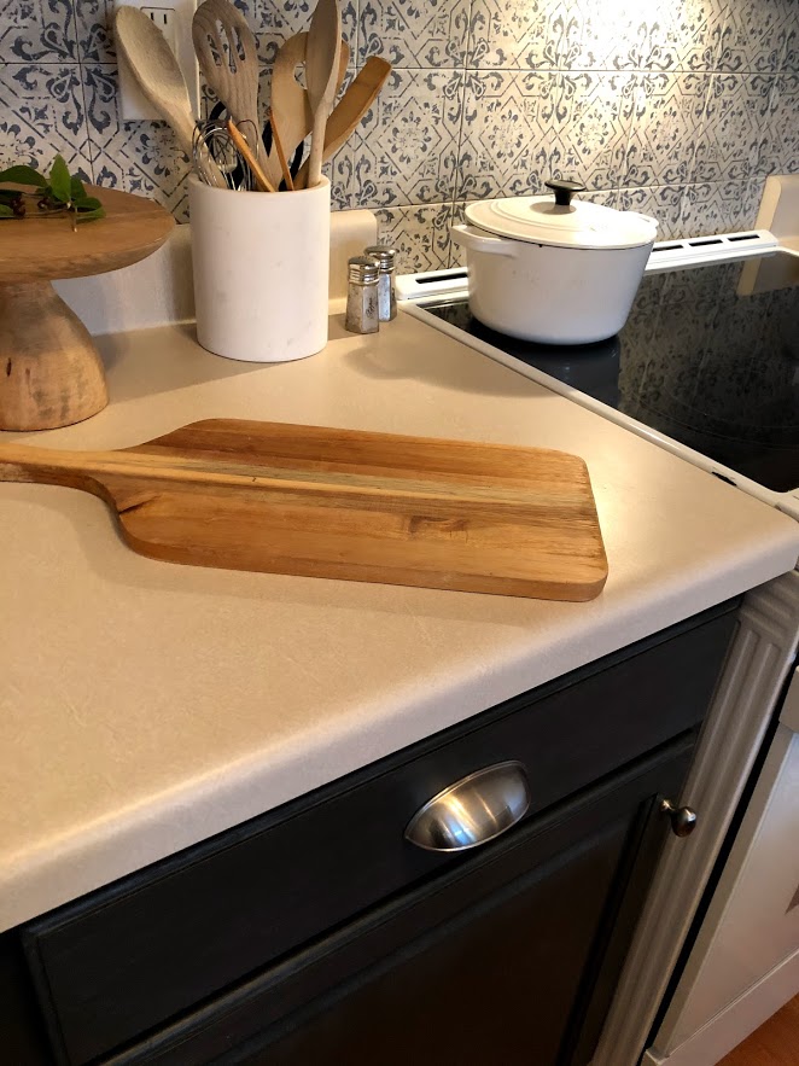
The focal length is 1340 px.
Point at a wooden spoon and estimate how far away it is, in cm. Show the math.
Location: (161, 81)
Edges: (122, 9), (219, 187)
Span in the image = √((219 - 122)² + (187 - 9)²) = 203 px
True span ≈ 19.6 cm
Distance = focal length · true span / span in the image = 1340 · 19.6 / 203 = 129.4 cm
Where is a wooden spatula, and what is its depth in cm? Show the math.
Location: (350, 110)
Edges: (298, 187), (384, 59)
Span in the image = √((384 - 298)² + (187 - 59)²) = 154 px
True span ≈ 15.6 cm
Distance = focal length · true span / span in the image = 1340 · 15.6 / 154 = 135.7 cm
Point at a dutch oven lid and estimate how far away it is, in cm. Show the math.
Location: (563, 220)
Edges: (466, 210), (657, 229)
Span in the image = √((657 - 466)² + (229 - 210)²) = 192 px
True span ≈ 20.9 cm
Distance = focal length · true span / span in the image = 1340 · 20.9 / 192 = 145.9 cm
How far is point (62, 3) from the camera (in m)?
1.28
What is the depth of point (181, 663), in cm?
98.9
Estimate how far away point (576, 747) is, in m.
1.14
